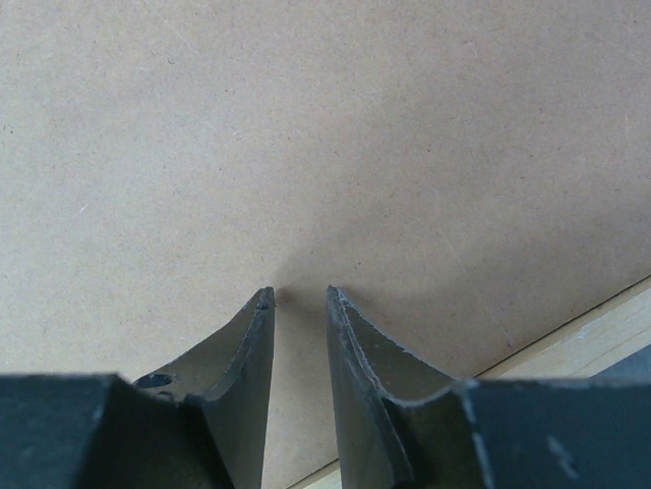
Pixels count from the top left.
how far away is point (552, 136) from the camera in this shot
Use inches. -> 5.6 inches
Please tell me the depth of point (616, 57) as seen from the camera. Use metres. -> 0.138 metres
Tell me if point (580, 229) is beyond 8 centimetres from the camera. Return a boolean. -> true
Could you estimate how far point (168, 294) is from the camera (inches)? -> 6.3 inches
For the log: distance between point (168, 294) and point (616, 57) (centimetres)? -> 16.7 centimetres
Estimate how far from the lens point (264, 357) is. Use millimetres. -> 110 millimetres
